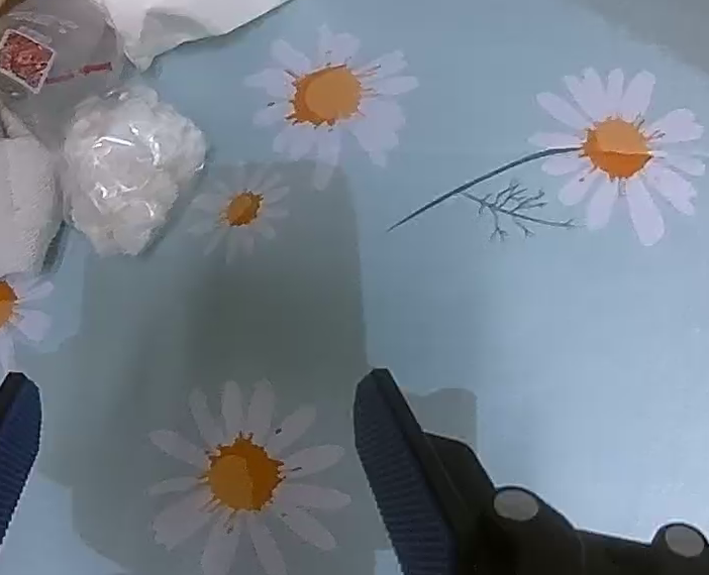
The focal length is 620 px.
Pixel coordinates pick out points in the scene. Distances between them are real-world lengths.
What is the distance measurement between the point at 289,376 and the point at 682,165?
0.144 m

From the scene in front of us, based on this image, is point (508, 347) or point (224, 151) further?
point (224, 151)

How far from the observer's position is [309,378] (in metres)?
0.189

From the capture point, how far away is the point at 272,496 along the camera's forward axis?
18.1 cm

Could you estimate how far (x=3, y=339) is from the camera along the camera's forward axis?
222 millimetres

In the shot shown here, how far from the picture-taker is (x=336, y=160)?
0.689ft

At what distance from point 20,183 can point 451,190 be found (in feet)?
0.490

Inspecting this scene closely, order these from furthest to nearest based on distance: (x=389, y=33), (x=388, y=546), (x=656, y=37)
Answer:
(x=389, y=33) → (x=656, y=37) → (x=388, y=546)

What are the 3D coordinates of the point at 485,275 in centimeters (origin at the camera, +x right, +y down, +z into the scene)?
(4.0, -0.3, 18.7)

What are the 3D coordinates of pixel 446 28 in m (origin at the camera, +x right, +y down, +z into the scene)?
(0.038, -0.094, 0.215)

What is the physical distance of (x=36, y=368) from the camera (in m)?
0.214

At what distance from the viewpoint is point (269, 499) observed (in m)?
0.180

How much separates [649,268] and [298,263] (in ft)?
0.371

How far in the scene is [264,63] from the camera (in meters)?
0.231

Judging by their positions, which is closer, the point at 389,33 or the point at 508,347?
the point at 508,347

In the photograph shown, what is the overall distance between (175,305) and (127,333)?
0.069 ft

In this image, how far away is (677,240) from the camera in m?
0.174

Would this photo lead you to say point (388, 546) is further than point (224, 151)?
No

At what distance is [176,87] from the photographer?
0.239 meters

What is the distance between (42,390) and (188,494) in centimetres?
7.4

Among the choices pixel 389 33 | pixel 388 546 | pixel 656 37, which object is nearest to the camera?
pixel 388 546

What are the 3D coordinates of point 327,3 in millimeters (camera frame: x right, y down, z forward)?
(-7, -114, 232)

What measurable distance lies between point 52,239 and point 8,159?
3.6 cm
